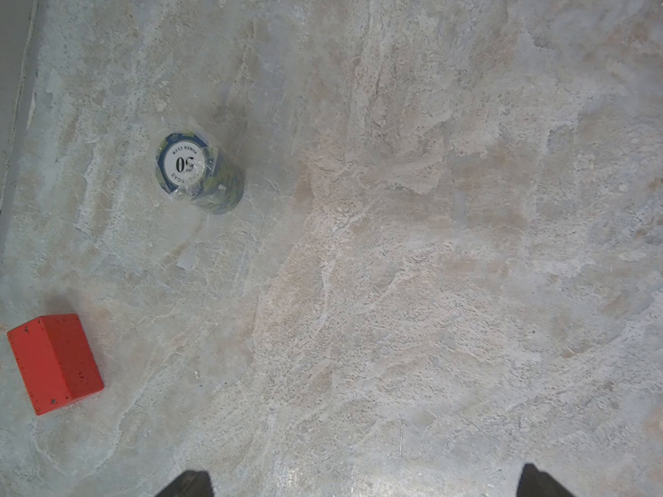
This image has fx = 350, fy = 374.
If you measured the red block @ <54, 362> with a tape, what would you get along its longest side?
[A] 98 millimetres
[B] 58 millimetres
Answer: [B]
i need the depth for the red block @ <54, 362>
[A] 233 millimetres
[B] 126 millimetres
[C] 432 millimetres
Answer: [A]
